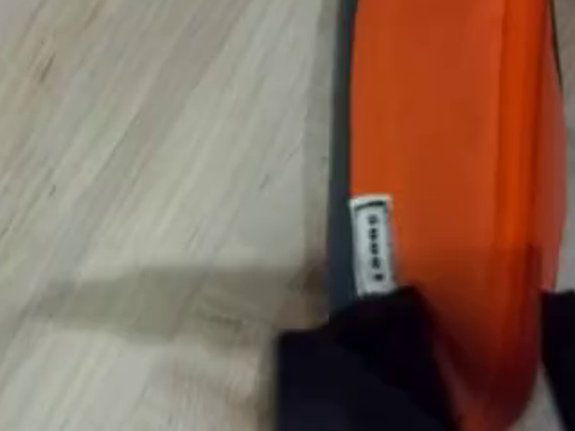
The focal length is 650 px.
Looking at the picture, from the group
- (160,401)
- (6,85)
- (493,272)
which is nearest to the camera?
(493,272)

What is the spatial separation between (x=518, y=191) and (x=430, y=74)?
0.155ft

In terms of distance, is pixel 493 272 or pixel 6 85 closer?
pixel 493 272

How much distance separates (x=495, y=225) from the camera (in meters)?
0.182

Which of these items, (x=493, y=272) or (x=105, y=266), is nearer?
(x=493, y=272)

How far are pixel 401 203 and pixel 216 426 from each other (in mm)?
114

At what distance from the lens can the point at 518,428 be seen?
0.817 ft

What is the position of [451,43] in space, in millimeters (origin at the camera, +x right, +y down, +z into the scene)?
(50, -52, 199)

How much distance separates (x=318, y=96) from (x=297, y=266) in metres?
0.072

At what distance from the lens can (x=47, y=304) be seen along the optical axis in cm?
25.6

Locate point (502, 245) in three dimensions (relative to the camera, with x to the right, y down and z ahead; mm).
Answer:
(61, 8, 181)

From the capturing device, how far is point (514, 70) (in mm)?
186

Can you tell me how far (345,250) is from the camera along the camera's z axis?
25.7 centimetres

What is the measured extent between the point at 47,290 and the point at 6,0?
12.0 centimetres

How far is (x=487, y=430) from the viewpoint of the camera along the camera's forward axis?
18.4 centimetres

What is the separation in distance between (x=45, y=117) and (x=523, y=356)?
0.202 m

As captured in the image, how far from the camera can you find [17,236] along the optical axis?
0.854ft

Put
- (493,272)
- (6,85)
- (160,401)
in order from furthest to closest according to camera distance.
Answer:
1. (6,85)
2. (160,401)
3. (493,272)

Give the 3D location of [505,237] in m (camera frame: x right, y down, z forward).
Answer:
(0.061, 0.006, 0.181)

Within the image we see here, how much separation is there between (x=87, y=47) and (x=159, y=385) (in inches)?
5.47

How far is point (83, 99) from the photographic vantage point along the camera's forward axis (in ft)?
0.890

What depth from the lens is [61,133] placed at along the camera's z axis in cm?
26.8

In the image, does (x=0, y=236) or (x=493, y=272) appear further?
(x=0, y=236)
